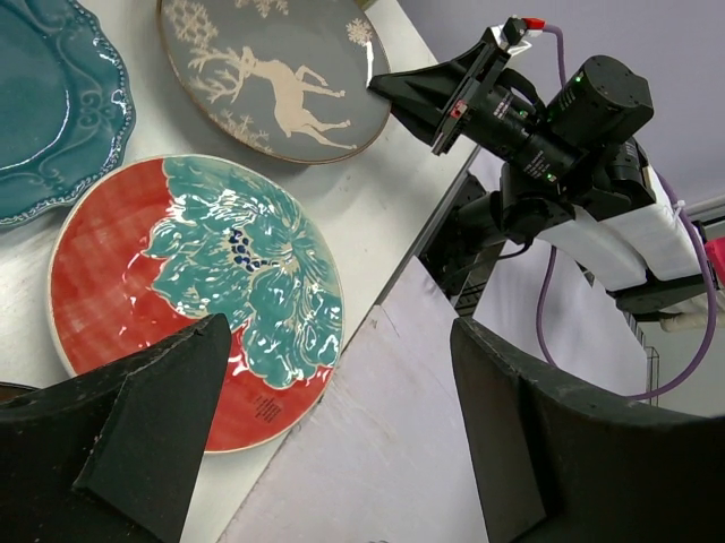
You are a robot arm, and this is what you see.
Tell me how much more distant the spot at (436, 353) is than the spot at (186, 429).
37.8 cm
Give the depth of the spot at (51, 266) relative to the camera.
25.0 cm
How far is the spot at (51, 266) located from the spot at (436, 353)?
36.8 cm
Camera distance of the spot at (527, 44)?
44.4 cm
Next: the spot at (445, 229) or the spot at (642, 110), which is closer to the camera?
The spot at (642, 110)
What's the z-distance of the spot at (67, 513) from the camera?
7.0 cm
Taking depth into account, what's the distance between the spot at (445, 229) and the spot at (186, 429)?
48.1 cm
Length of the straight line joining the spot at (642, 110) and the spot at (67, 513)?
43.8 cm
